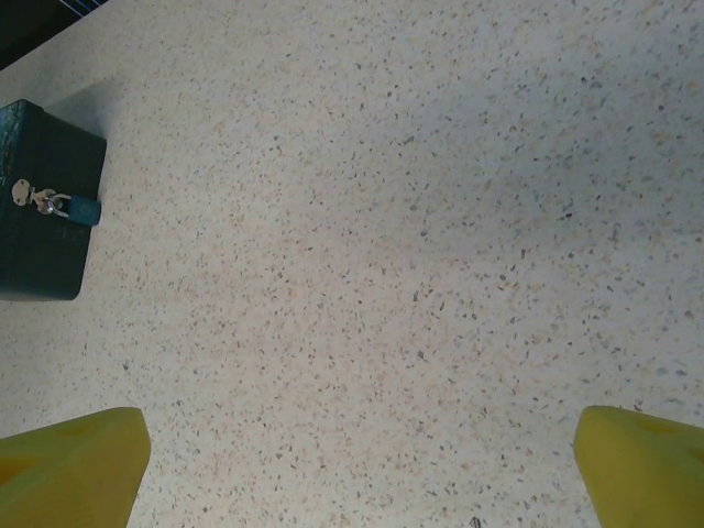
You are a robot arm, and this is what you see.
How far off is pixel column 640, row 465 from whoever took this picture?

2.9 inches or so.

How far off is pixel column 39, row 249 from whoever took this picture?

14.7 inches or so.

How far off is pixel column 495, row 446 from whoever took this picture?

8.1 inches or so.

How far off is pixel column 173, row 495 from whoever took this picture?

11.7 inches or so.

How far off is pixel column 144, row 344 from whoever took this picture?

13.5 inches or so.

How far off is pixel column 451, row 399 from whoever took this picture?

8.7 inches or so.

